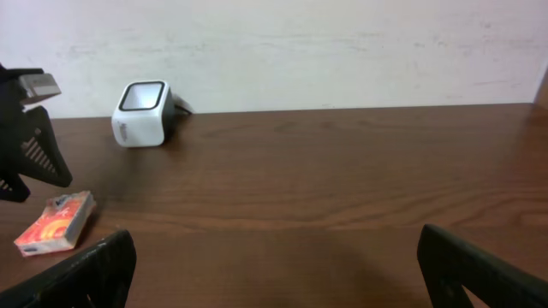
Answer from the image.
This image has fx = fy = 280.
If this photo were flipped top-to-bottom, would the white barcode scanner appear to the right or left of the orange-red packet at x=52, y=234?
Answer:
Right.
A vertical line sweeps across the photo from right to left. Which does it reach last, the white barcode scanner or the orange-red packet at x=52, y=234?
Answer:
The orange-red packet.
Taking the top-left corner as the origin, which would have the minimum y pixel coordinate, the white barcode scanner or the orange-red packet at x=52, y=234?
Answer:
The white barcode scanner.
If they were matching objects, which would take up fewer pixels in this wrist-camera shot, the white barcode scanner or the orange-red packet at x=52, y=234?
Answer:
The white barcode scanner.
